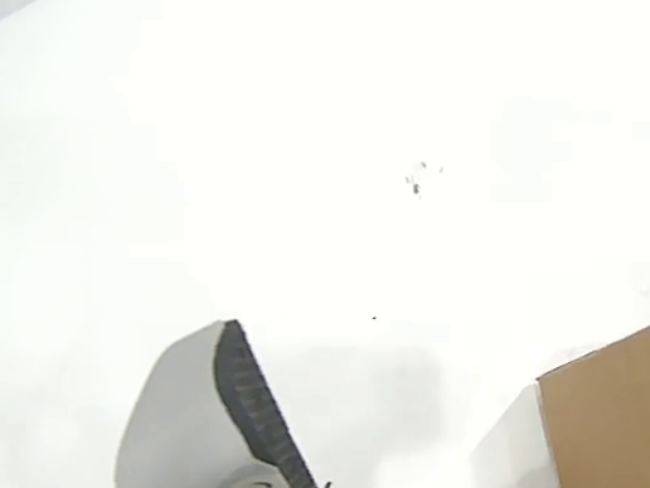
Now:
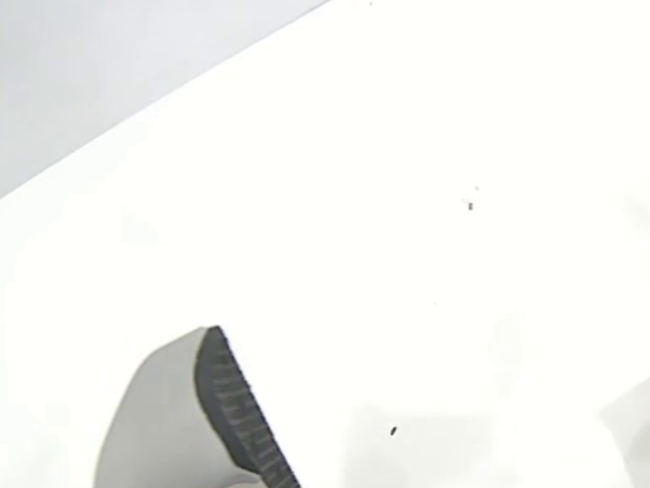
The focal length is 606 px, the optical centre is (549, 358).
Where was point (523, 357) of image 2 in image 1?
[487, 384]
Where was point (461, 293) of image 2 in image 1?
[408, 302]
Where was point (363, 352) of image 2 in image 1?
[283, 384]
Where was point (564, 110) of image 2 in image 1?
[529, 67]
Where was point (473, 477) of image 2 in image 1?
out of view
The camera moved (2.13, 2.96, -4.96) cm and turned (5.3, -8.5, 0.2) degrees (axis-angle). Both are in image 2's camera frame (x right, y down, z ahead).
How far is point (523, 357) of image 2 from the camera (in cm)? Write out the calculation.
In image 1: (487, 384)
Lens distortion: small
Corrected for the turn = (487, 384) rotated by (-5.3, 8.5, -0.2) degrees = (577, 440)
Parallax in y = 440 - 357 = 83 px
Pixels from centre = 440 - 358 = 82 px
Depth = (focal length × move down - pixels from centre × move ahead) / parallax = (606 × 2.96 - 82 × (-4.96)) / 83 = (1793.76 - (-406.72)) / 83 = 2200.48 / 83 = 26.5 cm
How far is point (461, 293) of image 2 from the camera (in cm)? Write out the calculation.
In image 1: (408, 302)
Lens distortion: small
Corrected for the turn = (408, 302) rotated by (-5.3, 8.5, -0.2) degrees = (501, 359)
Parallax in y = 359 - 293 = 66 px
Pixels from centre = 359 - 358 = 1 px
Depth = (focal length × move down - pixels from centre × move ahead) / parallax = (606 × 2.96 - 1 × (-4.96)) / 66 = (1793.76 - (-4.96)) / 66 = 1798.72 / 66 = 27.3 cm
